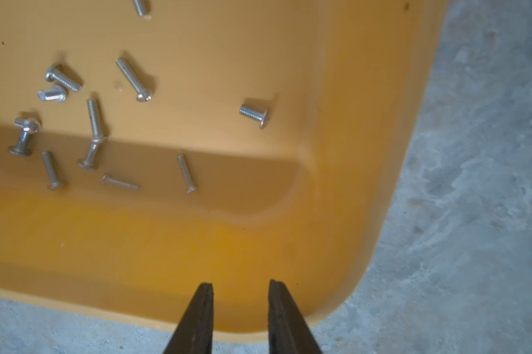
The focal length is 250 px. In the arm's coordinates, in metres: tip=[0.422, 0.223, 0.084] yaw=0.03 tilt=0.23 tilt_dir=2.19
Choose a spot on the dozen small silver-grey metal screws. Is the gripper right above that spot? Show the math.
Dozen small silver-grey metal screws: pixel (133, 79)
Spot straight below the gripper: (255, 211)
Gap right in the picture ~ -0.067 m
Gap up in the picture ~ 0.073 m
Picture right, in the arm's axes = (cos(yaw), sin(yaw)) = (cos(0.03), sin(0.03)) = (1.000, 0.030)
Picture up, in the arm's axes = (-sin(yaw), cos(yaw)) = (-0.030, 1.000)
Move = gap right * picture right + gap up * picture up = -0.067 * (1.000, 0.030) + 0.073 * (-0.030, 1.000) = (-0.069, 0.071) m
Goal = tip + move = (0.422, 0.223) + (-0.069, 0.071) = (0.353, 0.294) m
Length of the move = sqrt((-0.069)**2 + 0.071**2) = 0.099 m
Lined up (within 0.02 m)? 0.099 >= 0.02, so no
